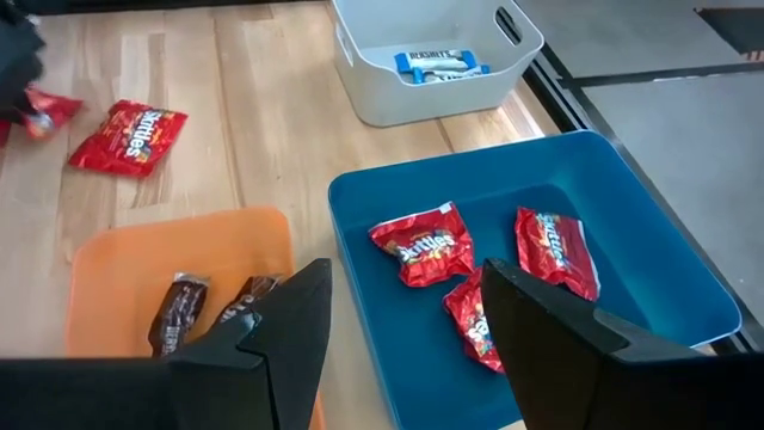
### Interpolating halfway from the red candy packet near 134,139 toward the red crinkled candy wrapper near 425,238, is the new point to the left or right of where you started?
right

### After a horizontal mirror of the image, is the red candy packet near 134,139 found to the left or right of the red crinkled candy wrapper?
right

